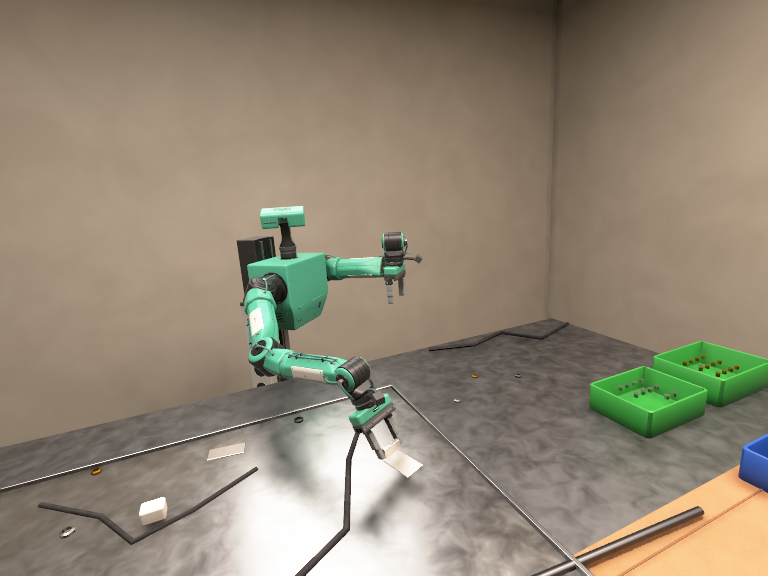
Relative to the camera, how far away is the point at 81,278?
93.33 inches

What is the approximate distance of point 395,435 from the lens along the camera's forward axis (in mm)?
1039

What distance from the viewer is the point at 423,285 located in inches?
130.77

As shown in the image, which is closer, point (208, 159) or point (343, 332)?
point (208, 159)

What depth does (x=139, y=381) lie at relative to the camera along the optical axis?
102.30 inches

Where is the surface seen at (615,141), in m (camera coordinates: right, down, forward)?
(1.757, -1.112, 3.049)

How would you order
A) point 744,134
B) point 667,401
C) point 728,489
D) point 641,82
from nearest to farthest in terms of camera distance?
point 728,489
point 667,401
point 744,134
point 641,82

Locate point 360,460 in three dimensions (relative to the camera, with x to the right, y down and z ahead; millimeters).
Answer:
(-63, 461, 1073)

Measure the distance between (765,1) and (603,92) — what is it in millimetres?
990

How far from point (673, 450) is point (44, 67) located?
3.209 m

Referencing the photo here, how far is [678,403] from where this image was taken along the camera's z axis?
1.132 metres

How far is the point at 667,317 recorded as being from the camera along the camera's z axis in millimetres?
2890

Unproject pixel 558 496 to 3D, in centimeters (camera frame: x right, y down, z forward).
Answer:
(40.5, 48.4, 93.3)

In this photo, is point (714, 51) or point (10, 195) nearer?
point (10, 195)

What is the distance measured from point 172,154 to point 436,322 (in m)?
2.288

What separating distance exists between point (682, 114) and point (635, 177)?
0.474 metres

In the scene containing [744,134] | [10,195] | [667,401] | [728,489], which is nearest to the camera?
[728,489]

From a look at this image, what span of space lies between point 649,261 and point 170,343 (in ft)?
11.181

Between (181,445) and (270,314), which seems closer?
(181,445)

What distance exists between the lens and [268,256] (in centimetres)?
185.5

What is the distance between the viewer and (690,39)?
2504 millimetres

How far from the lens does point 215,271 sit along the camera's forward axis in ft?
8.723

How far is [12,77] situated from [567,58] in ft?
12.301
